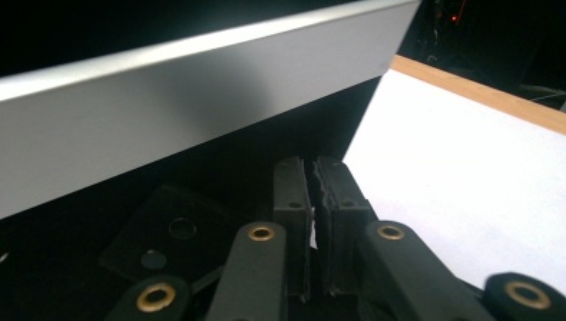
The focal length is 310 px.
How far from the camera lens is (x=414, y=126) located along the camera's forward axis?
310 mm

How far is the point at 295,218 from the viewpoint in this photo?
0.08m

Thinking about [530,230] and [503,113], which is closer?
[530,230]

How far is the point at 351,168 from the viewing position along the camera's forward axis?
0.26 meters

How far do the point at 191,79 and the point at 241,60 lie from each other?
0.01 m

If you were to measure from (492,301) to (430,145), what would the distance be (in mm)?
259

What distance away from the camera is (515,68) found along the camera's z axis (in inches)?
53.42

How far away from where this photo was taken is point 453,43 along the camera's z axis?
1.54 meters

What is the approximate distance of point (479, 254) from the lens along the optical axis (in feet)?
0.66

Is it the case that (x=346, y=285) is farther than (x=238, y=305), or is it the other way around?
(x=346, y=285)

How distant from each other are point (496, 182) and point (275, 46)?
0.804 ft

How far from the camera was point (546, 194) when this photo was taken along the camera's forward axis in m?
0.24

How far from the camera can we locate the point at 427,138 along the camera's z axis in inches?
11.69

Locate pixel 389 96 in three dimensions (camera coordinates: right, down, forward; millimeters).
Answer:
(121, -73, 356)

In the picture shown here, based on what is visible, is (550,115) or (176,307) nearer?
(176,307)

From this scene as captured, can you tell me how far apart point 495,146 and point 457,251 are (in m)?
0.14

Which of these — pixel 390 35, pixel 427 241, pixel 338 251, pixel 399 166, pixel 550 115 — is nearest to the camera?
pixel 338 251

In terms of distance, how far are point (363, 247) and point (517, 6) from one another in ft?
5.48

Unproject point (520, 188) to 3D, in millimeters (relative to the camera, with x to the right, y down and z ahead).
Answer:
(189, 22, 247)

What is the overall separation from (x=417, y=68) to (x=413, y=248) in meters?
0.44

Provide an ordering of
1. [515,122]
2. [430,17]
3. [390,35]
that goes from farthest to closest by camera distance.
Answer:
[430,17]
[515,122]
[390,35]

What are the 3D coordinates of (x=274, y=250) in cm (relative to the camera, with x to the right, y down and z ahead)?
(-0.2, 1.8, 6.4)

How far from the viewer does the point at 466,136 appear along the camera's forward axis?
29.8 cm
